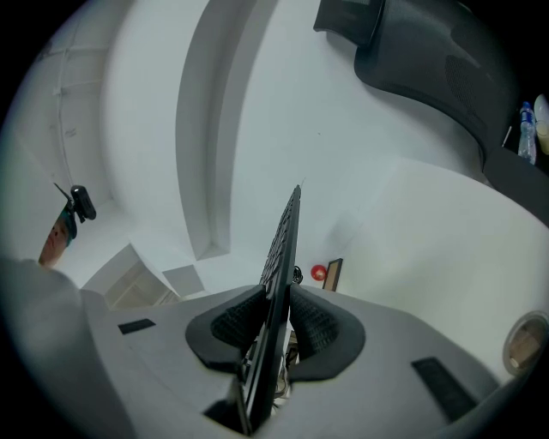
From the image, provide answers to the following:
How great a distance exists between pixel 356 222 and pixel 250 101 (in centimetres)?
55.1

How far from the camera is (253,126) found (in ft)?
1.12

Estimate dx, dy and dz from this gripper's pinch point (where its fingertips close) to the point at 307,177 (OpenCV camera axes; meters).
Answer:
(0.112, -0.191, 0.302)

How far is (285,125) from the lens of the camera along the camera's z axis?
13.06 inches

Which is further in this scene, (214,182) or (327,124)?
(214,182)

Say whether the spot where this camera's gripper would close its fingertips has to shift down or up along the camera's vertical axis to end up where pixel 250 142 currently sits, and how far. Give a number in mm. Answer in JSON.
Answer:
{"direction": "up", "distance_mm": 297}

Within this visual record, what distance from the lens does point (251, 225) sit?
54.8 centimetres

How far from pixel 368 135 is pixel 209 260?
963 millimetres

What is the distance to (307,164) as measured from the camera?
38.5cm

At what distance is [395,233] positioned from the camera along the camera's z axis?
237mm

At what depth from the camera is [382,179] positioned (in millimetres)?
355

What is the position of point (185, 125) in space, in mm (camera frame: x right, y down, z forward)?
(-323, -339, 349)

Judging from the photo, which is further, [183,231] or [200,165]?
[183,231]

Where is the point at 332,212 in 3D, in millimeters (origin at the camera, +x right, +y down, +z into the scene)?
(210, -28, 455)

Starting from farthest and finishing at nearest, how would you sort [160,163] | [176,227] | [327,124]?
1. [176,227]
2. [160,163]
3. [327,124]

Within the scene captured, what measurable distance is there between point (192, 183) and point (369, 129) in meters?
0.66

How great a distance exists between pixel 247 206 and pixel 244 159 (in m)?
0.18

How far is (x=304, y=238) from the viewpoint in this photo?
539mm

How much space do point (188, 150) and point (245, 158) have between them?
23.7 cm

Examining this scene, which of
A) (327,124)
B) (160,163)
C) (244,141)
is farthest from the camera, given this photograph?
(160,163)

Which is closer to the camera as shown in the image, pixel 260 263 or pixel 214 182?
pixel 214 182

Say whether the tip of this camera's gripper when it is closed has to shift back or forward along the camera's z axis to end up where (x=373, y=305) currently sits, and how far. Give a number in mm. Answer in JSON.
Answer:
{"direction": "back", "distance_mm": 49}

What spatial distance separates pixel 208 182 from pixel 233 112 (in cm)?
26.6

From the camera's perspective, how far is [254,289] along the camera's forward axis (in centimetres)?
9.5

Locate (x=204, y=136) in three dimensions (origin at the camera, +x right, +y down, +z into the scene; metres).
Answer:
(-0.245, -0.287, 0.371)

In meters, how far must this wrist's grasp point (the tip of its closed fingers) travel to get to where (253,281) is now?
0.66

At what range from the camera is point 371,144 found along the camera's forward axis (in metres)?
0.31
